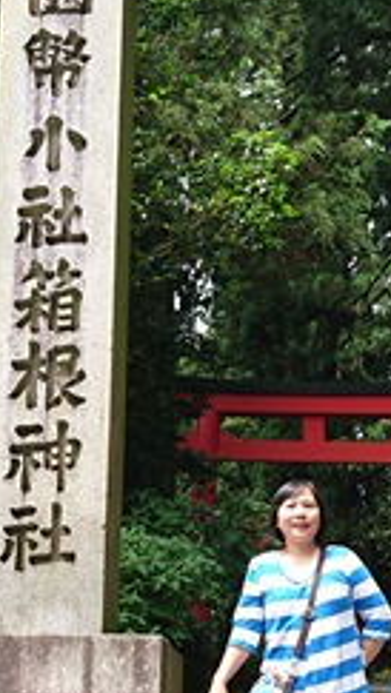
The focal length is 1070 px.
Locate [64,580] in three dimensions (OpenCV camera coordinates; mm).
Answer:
(-480, 856, 3818)

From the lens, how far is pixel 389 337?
1620 centimetres

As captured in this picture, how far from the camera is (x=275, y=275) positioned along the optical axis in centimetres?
1150

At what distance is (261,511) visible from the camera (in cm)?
983

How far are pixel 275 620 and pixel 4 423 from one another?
133 centimetres

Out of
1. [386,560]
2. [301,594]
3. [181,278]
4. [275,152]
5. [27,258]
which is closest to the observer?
[301,594]

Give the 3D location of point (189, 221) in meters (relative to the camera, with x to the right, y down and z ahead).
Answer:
(-0.05, -0.94, 8.45)

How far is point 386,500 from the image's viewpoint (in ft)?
64.2

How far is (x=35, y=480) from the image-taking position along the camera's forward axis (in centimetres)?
396

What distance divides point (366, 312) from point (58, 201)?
1247 cm

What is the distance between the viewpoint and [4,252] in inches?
167

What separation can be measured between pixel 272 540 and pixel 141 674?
666 mm

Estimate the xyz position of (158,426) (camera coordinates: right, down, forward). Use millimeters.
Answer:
(-313, 679, 8941)

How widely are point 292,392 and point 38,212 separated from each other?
28.3ft

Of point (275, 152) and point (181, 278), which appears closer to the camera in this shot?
point (275, 152)

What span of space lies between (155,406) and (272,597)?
5.56 meters

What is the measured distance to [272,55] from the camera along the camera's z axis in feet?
38.2

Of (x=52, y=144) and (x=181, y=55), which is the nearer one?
(x=52, y=144)

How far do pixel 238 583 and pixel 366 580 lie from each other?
5.03 metres

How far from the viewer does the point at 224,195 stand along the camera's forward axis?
827 cm

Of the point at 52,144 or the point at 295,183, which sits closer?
the point at 52,144

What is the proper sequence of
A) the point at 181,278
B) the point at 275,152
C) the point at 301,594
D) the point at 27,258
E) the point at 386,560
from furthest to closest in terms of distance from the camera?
1. the point at 386,560
2. the point at 181,278
3. the point at 275,152
4. the point at 27,258
5. the point at 301,594

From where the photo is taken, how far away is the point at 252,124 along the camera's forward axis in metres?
9.45
